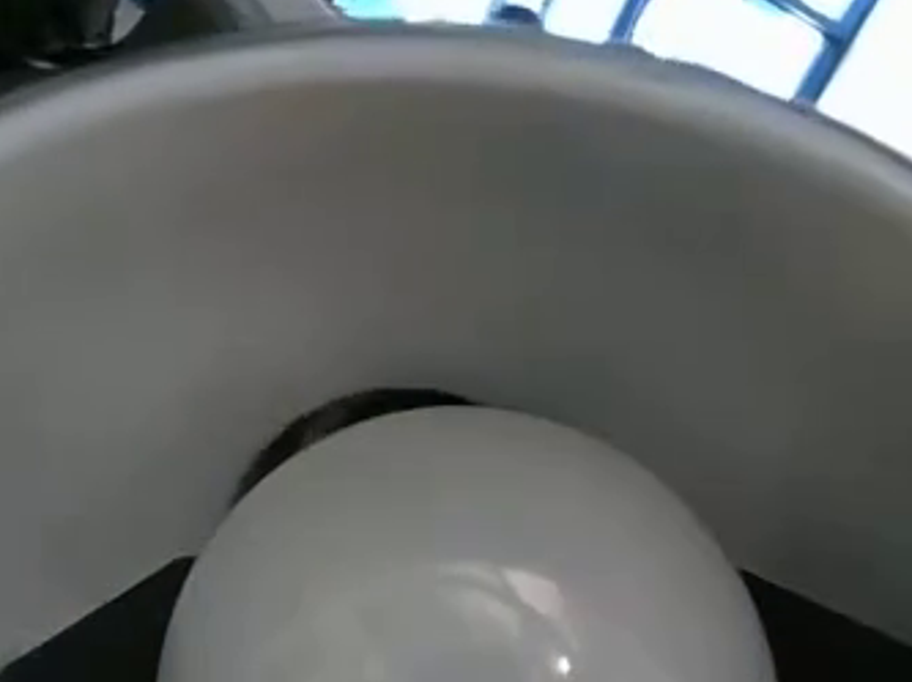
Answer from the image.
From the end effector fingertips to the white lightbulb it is 4.1 centimeters.
